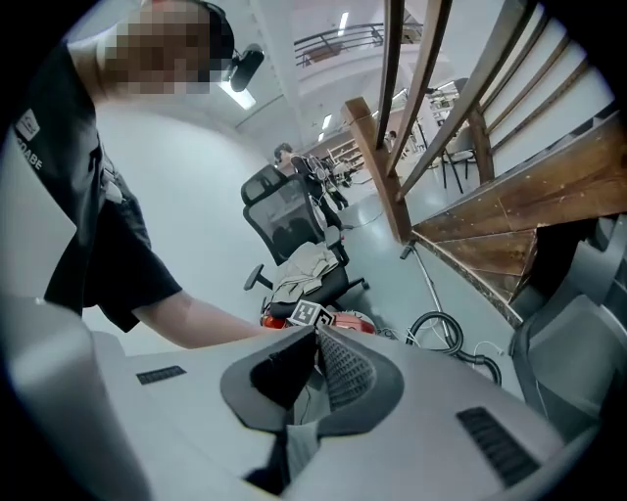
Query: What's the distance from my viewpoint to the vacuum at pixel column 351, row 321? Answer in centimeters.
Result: Close to 56.6cm.
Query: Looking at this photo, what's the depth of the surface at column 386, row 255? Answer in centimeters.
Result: I'd estimate 139.3cm.
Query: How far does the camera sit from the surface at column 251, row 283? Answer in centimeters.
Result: I'd estimate 88.1cm.
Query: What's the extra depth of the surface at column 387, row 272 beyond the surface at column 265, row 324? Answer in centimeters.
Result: Something like 34.1cm.
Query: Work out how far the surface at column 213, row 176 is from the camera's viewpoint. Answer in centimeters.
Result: Maybe 122.8cm.
